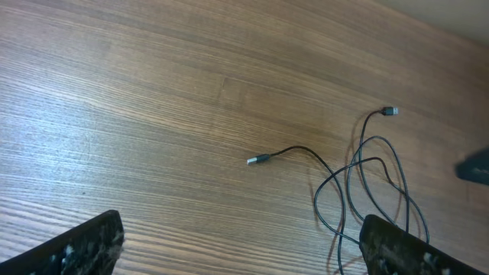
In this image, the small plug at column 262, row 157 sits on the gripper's right.
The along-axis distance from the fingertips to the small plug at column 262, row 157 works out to 23.7cm.
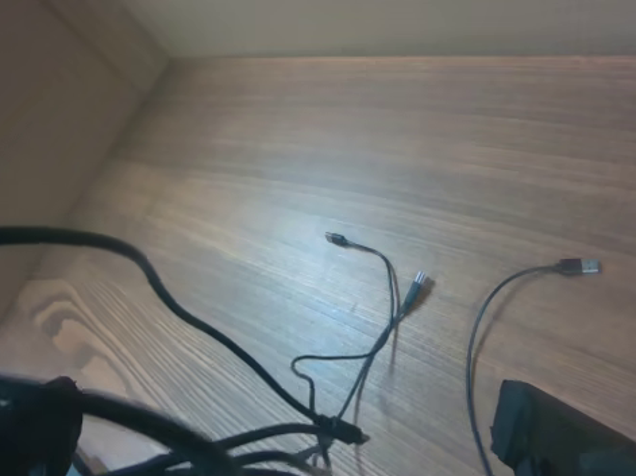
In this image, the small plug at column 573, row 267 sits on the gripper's right.
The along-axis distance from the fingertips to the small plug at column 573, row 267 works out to 30.1cm.
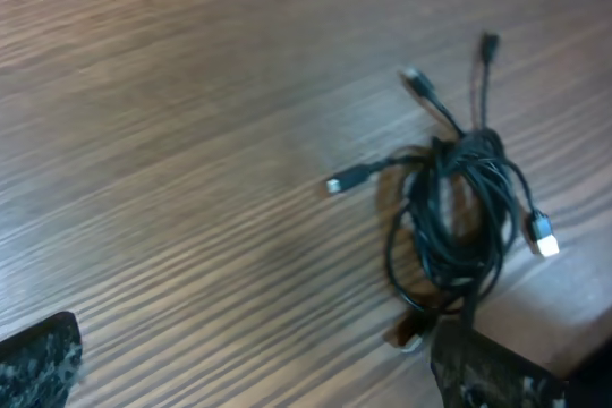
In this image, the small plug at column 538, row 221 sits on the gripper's right.
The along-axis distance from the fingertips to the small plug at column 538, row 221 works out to 17.6cm.
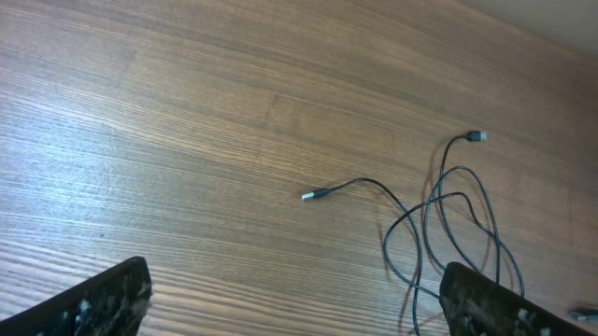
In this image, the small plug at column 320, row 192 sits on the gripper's right.
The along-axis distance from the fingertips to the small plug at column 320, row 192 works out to 23.7cm.
